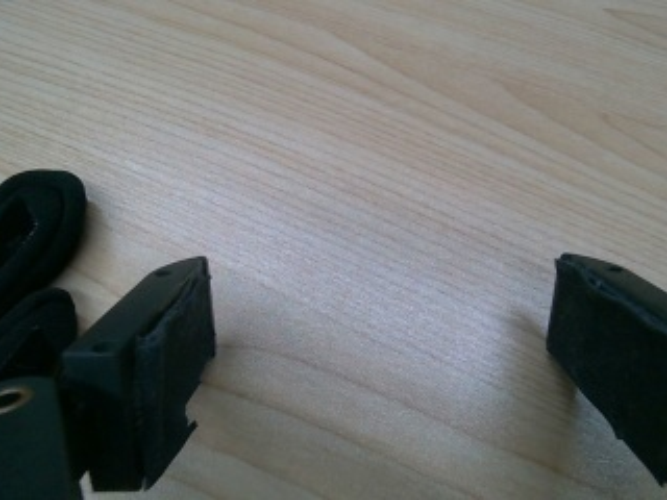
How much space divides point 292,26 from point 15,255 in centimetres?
11.4

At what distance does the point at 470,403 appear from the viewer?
97mm

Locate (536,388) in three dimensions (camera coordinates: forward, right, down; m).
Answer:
(0.098, 0.044, 0.030)

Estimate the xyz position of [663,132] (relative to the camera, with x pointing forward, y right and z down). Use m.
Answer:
(0.133, 0.099, -0.035)

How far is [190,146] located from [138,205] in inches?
0.91

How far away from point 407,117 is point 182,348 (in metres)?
0.097

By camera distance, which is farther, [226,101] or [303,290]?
[226,101]

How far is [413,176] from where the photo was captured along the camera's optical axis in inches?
4.99

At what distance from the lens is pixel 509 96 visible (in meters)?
0.141

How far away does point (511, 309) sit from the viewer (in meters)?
0.107

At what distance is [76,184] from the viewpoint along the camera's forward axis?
11.4cm

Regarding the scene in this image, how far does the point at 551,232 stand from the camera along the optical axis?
0.117 metres

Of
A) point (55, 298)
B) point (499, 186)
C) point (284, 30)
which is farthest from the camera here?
point (284, 30)

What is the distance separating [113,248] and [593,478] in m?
0.121

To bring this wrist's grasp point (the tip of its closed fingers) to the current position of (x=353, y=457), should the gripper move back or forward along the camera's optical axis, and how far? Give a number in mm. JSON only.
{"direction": "back", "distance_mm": 20}

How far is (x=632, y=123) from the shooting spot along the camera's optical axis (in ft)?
0.442

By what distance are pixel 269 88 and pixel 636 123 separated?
0.373 feet

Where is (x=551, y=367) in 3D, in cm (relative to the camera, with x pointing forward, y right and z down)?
(10.0, 4.9, 2.6)

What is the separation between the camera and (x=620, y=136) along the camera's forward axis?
0.133 m

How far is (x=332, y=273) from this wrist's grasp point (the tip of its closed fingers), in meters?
0.011

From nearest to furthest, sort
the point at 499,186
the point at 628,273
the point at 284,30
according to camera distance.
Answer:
the point at 628,273 < the point at 499,186 < the point at 284,30

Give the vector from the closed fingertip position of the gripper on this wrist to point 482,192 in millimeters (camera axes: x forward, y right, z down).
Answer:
(11, 30, -22)

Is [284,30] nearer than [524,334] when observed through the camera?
No

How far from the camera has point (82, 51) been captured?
0.155 m

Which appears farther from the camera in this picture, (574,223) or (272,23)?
(272,23)

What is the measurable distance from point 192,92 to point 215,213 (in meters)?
0.048

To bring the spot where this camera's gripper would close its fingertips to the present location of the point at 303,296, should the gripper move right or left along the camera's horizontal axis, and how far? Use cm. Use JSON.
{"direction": "left", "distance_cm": 1.9}
